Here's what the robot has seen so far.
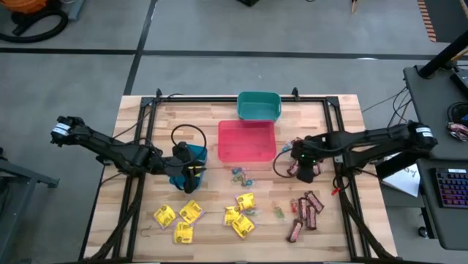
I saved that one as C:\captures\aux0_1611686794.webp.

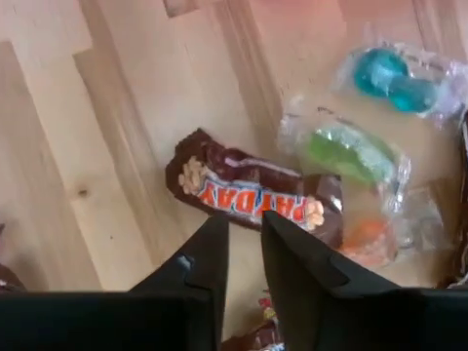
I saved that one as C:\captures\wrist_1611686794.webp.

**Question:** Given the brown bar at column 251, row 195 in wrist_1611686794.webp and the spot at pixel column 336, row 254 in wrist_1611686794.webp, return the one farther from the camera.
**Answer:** The brown bar at column 251, row 195 in wrist_1611686794.webp is more distant.

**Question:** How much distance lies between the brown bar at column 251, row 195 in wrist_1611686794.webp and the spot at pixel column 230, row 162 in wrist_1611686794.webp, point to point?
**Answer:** About 2.0 centimeters.

